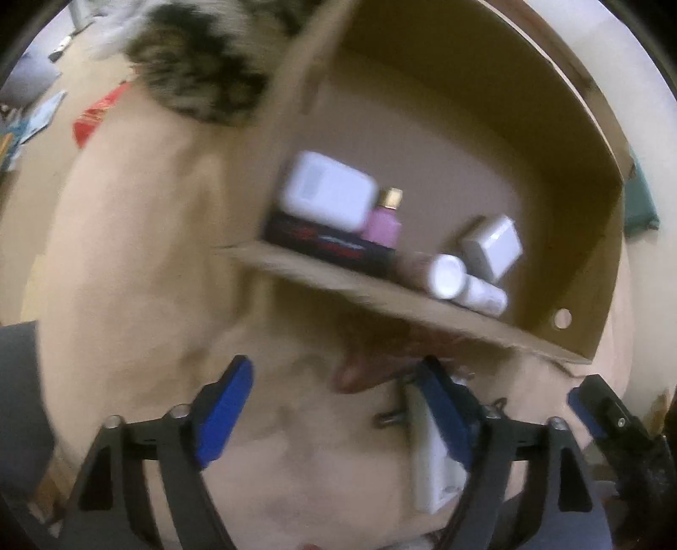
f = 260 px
The surface at x=437, y=281 is how far from the camera? Answer in a sentence.
I'd say 14.3 cm.
How far away from the viewer does the surface at x=376, y=336 sit? Answer in a sentence.
I'd say 16.8 cm.
Judging from the image, how far is the surface at x=376, y=336 from the surface at x=227, y=364? Tell me briefly.
approx 9.5 cm
How far into the scene is the surface at x=216, y=182, counting from the camera? Tell me briefly.
Roughly 15.1 cm from the viewpoint.
Can you estimate how far the surface at x=437, y=281 is from the surface at x=216, y=182? Answer in a sentence.
My estimate is 15.3 cm.
Find the depth of the surface at x=227, y=364. Answer in a sentence.
I'd say 14.0 cm.
